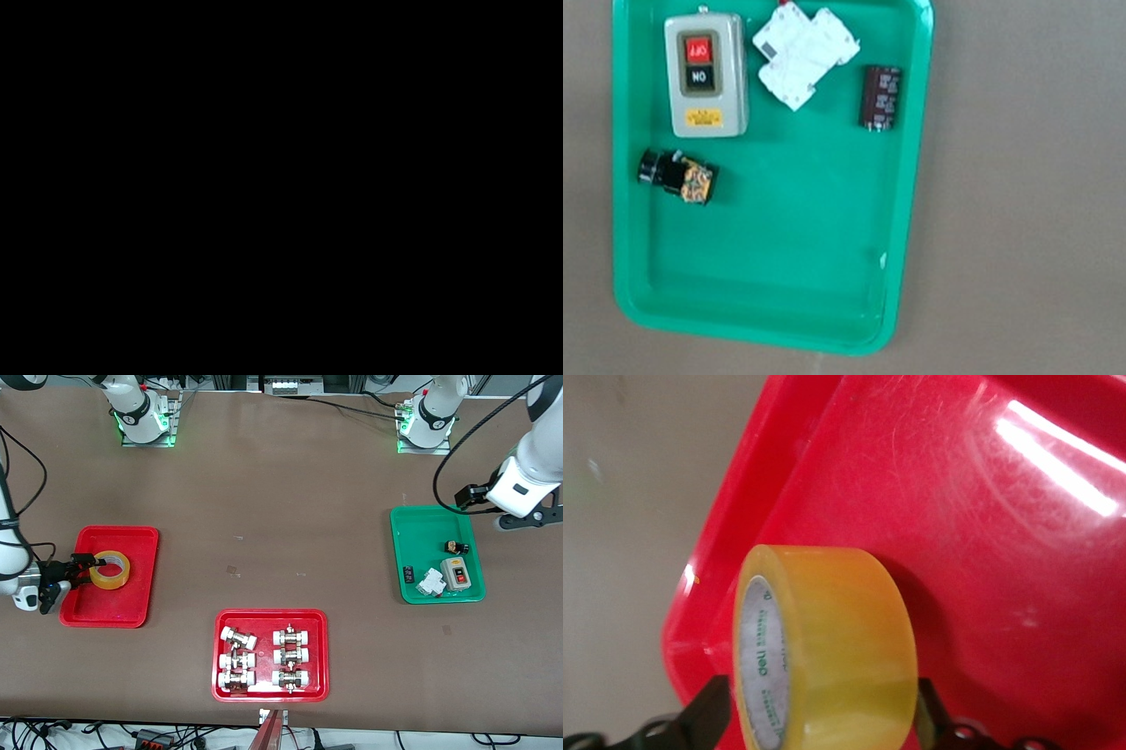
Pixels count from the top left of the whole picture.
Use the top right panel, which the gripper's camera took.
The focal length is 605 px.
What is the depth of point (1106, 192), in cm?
50.7
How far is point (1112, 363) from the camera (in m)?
0.55
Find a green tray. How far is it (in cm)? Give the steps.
Pixel: (778, 260)
Edge pixels: (613, 151), (918, 166)
Apparent span = sqrt((918 - 613)^2 + (166 - 151)^2) = 305 px
Actual span ≈ 26.2 cm
Distance from the camera = focal length * actual span / apparent span = 605 * 26.2 / 305 = 52.0 cm
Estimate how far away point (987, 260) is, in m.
0.54
